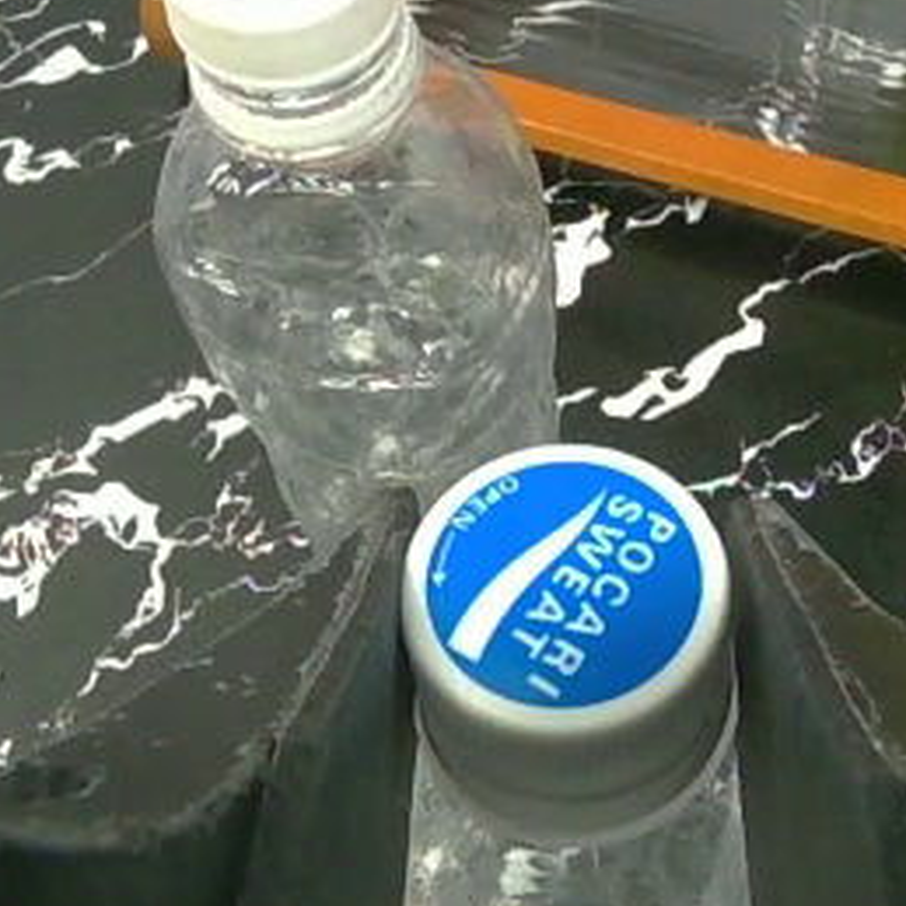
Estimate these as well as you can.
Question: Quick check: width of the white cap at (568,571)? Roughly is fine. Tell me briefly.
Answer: 1 in wide.

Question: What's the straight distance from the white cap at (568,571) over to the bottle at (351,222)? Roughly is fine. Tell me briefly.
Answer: roughly 4 in

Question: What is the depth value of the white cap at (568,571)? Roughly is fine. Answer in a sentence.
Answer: The white cap at (568,571) sits about 5 in away.

